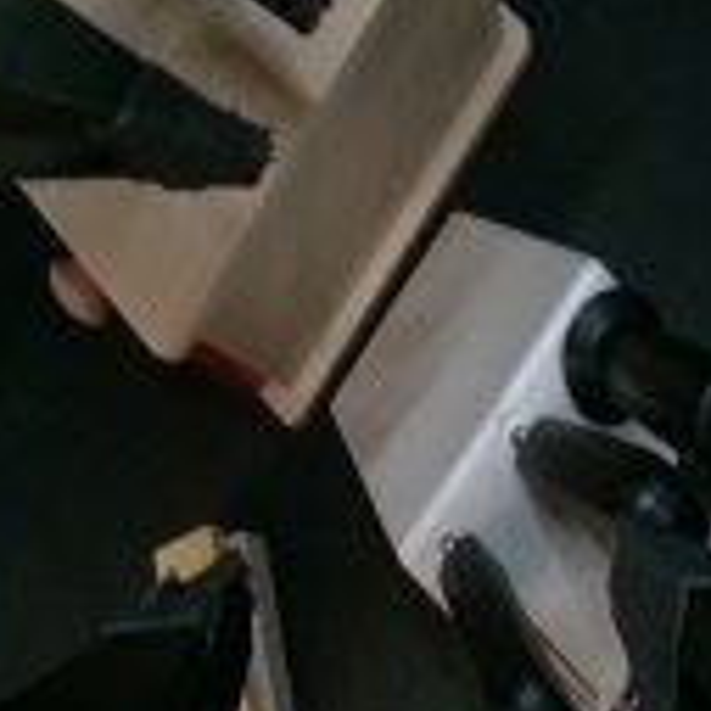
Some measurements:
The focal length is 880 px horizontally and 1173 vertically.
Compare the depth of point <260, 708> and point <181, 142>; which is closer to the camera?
point <181, 142>
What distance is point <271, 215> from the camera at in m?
0.290
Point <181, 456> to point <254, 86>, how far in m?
0.143
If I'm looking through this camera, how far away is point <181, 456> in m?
0.384
